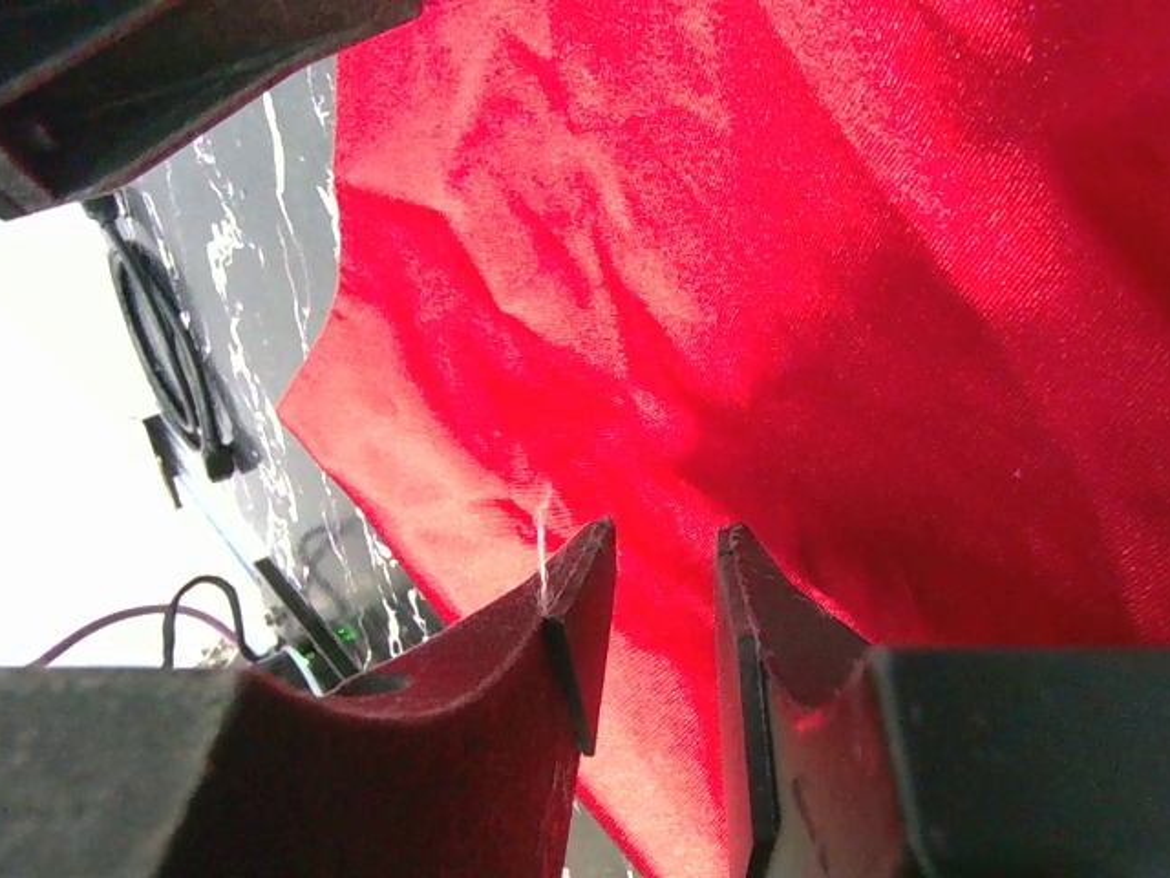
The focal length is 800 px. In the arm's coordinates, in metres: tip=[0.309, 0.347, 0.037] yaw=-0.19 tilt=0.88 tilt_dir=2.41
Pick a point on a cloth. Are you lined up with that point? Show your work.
Cloth: at (964, 288)
Spot straight below the gripper: (718, 509)
Error right in the picture ~ 0.046 m
Error up in the picture ~ 0.055 m
Picture right, in the arm's axes = (cos(yaw), sin(yaw)) = (cos(-0.19), sin(-0.19)) = (0.982, -0.189)
Picture up, in the arm's axes = (-sin(yaw), cos(yaw)) = (0.189, 0.982)
Move = error right * picture right + error up * picture up = 0.046 * (0.982, -0.189) + 0.055 * (0.189, 0.982) = (0.056, 0.045) m
New position = tip + move = (0.309, 0.347) + (0.056, 0.045) = (0.365, 0.392) m
Length of the move = sqrt(0.056**2 + 0.045**2) = 0.072 m
Lined up (within 0.02 m)? 0.072 >= 0.02, so no
